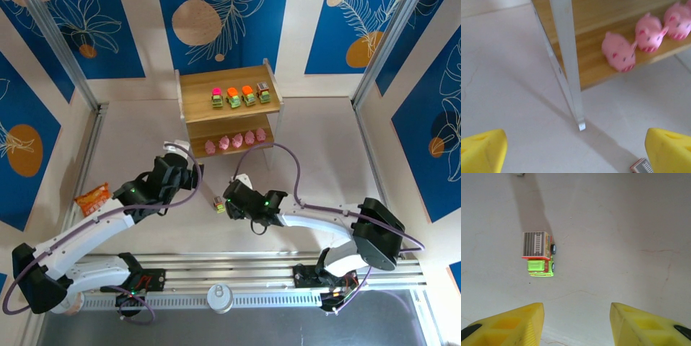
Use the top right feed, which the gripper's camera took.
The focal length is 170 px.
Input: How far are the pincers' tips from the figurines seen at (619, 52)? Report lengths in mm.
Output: 116 mm
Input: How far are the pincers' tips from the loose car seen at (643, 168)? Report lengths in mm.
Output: 215 mm
